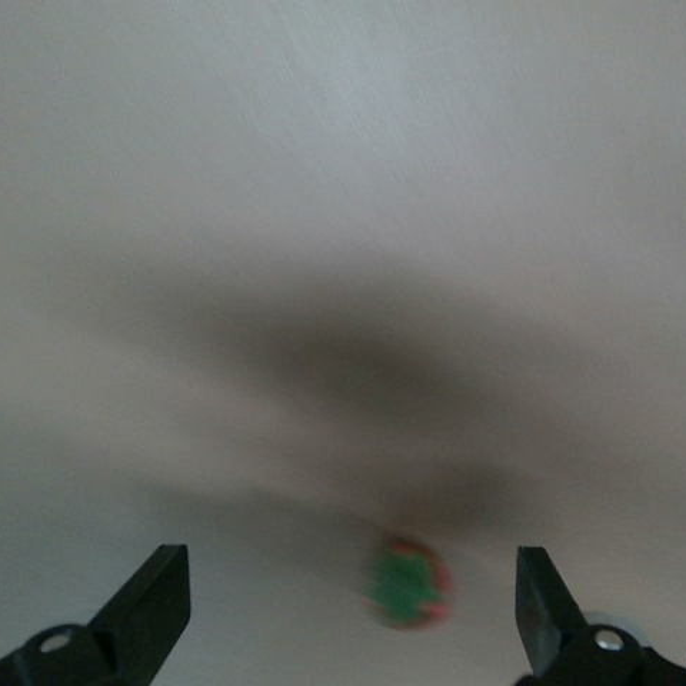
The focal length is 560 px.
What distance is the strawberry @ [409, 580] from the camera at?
Close to 22.5 centimeters.
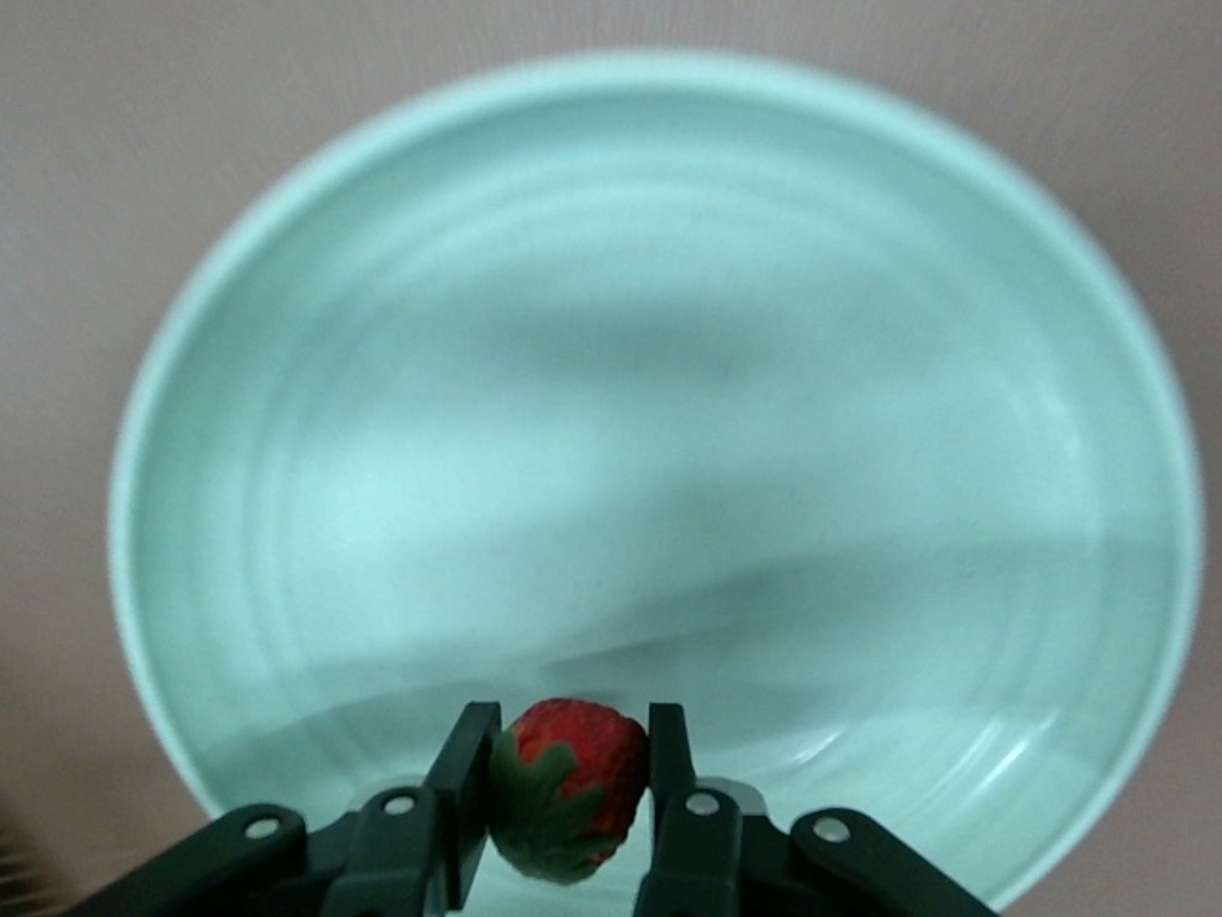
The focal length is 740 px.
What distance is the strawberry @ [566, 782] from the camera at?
Close to 12.7 centimeters.
